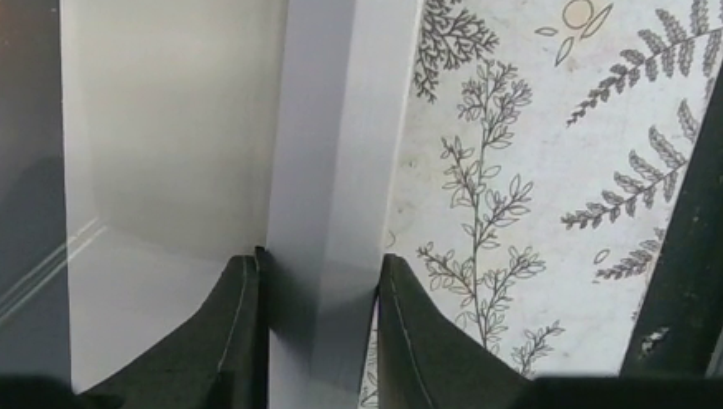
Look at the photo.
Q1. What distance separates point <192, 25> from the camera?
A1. 6.7 inches or so.

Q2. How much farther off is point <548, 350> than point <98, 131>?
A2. The gap is 1.3 inches.

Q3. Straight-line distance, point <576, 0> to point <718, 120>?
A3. 2.0 inches

